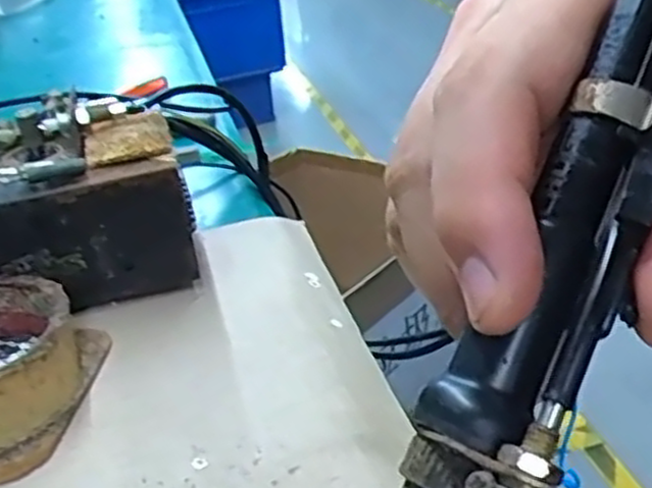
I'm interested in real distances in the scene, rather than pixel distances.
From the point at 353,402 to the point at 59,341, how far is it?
4.82 inches

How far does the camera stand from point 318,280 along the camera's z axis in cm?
40.7

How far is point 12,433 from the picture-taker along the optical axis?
0.306 m

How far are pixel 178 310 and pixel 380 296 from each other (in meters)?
0.732

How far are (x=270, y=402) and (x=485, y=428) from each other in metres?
0.185

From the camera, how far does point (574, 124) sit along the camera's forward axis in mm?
158

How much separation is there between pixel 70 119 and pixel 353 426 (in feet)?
0.706

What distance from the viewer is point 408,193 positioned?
172mm

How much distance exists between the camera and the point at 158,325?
381 mm

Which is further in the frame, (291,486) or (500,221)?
(291,486)

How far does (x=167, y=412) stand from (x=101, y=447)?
3.0 cm

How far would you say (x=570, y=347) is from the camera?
142mm

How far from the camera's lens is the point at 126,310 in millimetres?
390

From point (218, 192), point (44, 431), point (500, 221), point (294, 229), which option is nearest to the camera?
point (500, 221)

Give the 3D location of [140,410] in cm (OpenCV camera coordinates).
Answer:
(-7.7, 6.9, 32.2)

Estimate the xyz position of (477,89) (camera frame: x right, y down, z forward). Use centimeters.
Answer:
(2.9, -3.0, 15.3)

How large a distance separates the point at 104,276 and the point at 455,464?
0.275 m

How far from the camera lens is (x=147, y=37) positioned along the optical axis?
892 millimetres

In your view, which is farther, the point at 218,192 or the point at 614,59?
the point at 218,192

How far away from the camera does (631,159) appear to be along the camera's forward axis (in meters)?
0.154

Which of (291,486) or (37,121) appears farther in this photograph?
(37,121)

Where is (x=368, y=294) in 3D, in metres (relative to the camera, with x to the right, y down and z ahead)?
(0.059, 0.070, 1.090)

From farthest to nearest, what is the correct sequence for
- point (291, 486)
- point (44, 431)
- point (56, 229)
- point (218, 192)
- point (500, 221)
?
point (218, 192) → point (56, 229) → point (44, 431) → point (291, 486) → point (500, 221)
